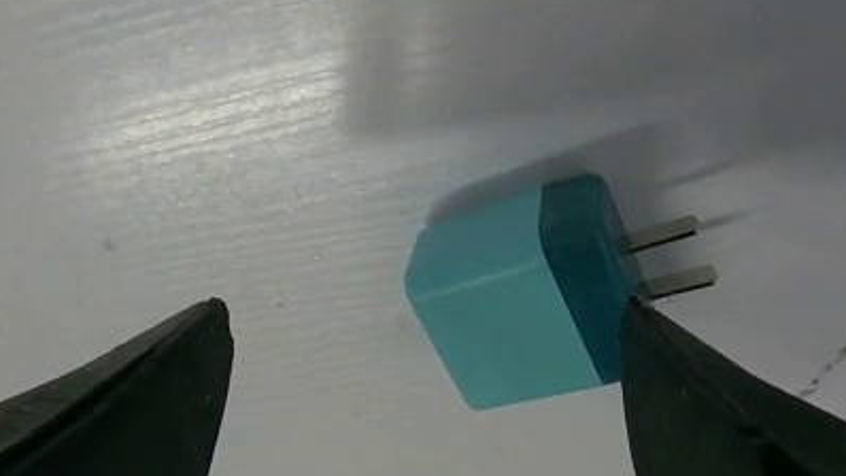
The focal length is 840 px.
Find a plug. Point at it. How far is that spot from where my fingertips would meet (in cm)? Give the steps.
Where the fingertips would meet: at (420, 324), depth ~ 14.9 cm
Plug: at (521, 283), depth ~ 16.9 cm
Ahead = object depth - fingertip depth = 16.9 - 14.9 = 2.0 cm
Right of the fingertips ~ 2.0 cm
Down from the fingertips ~ -0.6 cm
Distance = sqrt(ahead**2 + right**2 + down**2) = sqrt(2.0**2 + 2.0**2 + (-0.6)**2) = 2.9 cm
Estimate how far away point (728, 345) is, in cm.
20.3
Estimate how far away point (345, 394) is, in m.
0.224
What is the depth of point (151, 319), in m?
0.219
